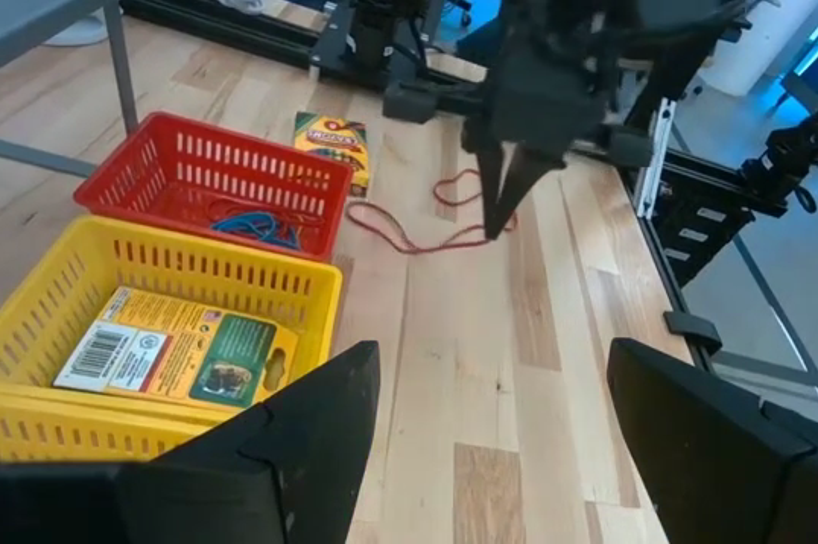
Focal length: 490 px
Which way is the red basket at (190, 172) from the gripper, left or right? Left.
How much does the wrist need to advance for the fingertips to be even with the red basket? I need it in centimeters. 29.7 cm.
